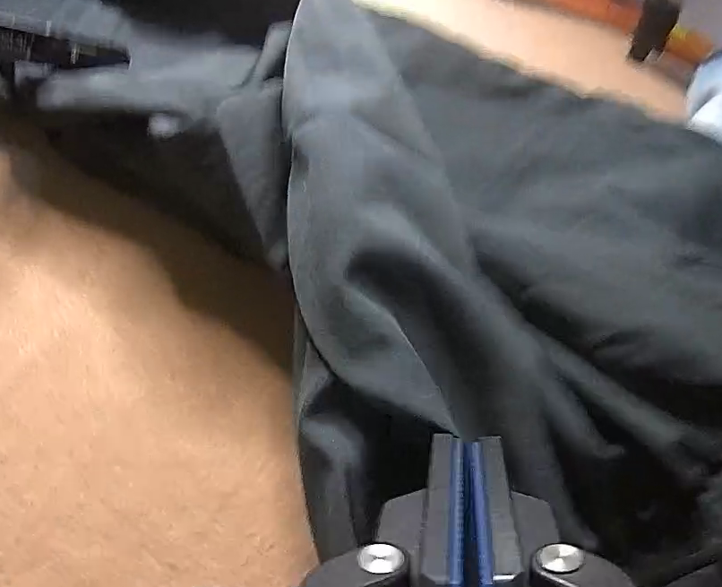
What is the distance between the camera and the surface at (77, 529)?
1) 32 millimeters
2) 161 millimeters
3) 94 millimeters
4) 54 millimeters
2
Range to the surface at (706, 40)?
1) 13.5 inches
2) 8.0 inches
1
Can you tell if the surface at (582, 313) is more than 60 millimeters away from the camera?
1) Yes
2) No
1
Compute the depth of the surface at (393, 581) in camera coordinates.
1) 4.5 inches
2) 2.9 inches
2
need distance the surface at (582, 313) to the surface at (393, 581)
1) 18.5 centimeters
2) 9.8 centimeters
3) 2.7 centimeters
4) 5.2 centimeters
2
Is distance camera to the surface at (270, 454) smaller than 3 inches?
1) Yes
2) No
2
